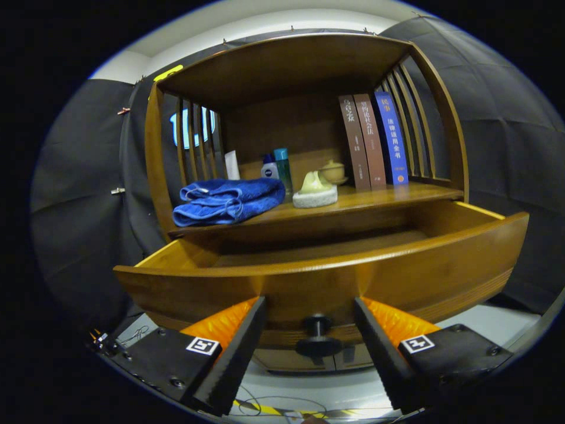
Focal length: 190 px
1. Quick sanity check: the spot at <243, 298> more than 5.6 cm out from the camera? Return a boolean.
true
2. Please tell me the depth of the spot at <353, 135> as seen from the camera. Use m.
0.385 m
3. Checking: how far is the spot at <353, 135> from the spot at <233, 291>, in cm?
41.7 cm
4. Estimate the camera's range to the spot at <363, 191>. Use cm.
35.7 cm
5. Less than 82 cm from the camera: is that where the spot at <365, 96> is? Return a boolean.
true
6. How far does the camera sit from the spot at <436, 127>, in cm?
61.3 cm
